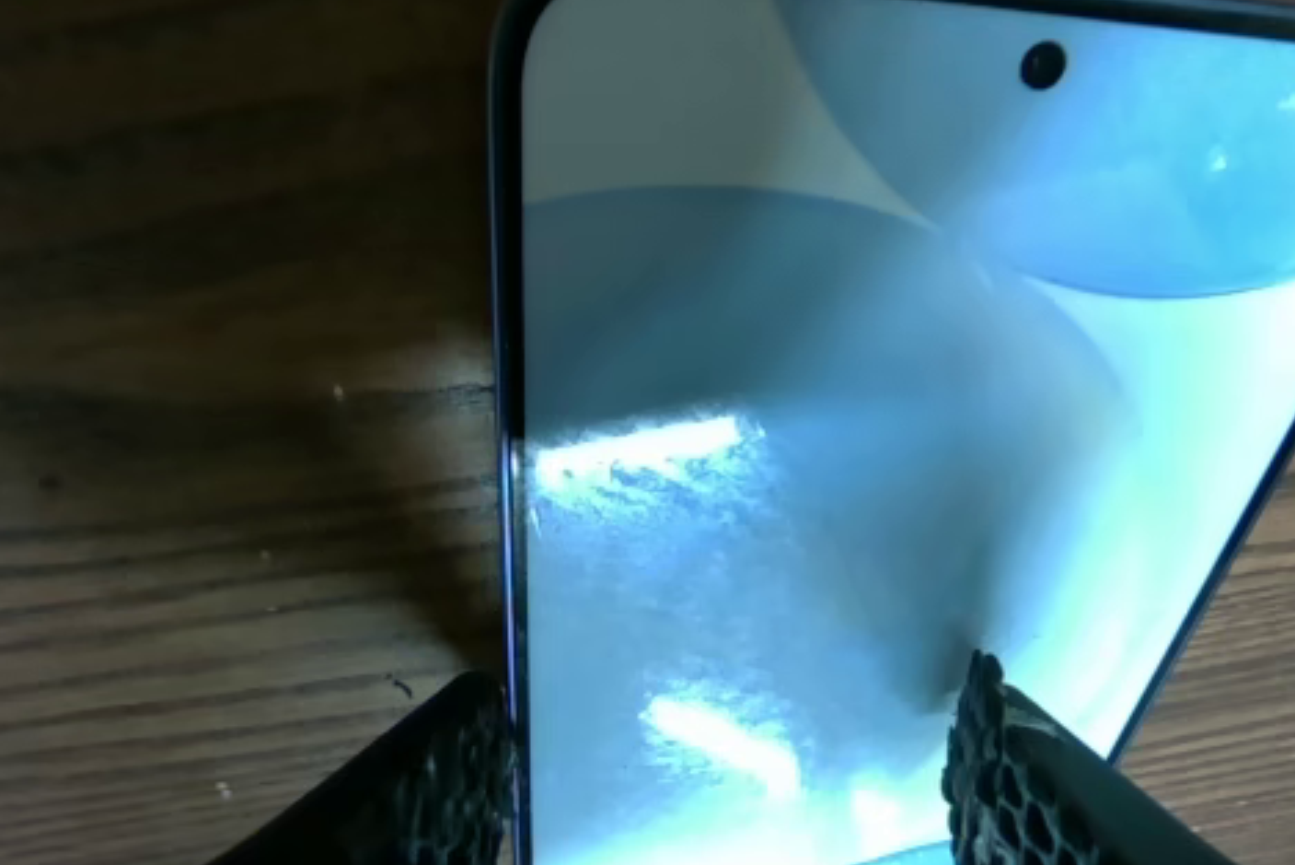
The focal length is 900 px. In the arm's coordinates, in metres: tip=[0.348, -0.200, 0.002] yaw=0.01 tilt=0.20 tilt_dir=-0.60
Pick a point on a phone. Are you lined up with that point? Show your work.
Phone: at (956, 225)
Where the gripper would land: (733, 693)
Gap right in the image ~ 0.018 m
Gap up in the image ~ 0.055 m
Image right, in the arm's axes = (cos(yaw), sin(yaw)) = (cos(0.01), sin(0.01)) = (1.000, 0.010)
Image up, in the arm's axes = (-sin(yaw), cos(yaw)) = (-0.010, 1.000)
Move = gap right * image right + gap up * image up = 0.018 * (1.000, 0.010) + 0.055 * (-0.010, 1.000) = (0.017, 0.055) m
Goal = tip + move = (0.348, -0.200) + (0.017, 0.055) = (0.365, -0.145) m
Distance to move = sqrt(0.017**2 + 0.055**2) = 0.058 m
Lined up (within 0.02 m)? 0.058 >= 0.02, so no
